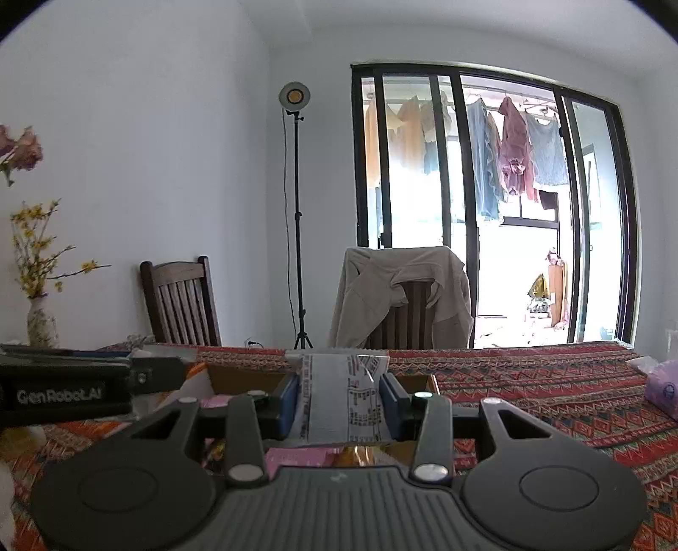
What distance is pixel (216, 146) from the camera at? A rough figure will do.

1.3 metres.

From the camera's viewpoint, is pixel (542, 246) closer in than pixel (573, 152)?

Nope.

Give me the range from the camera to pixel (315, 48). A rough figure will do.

1.7 metres.

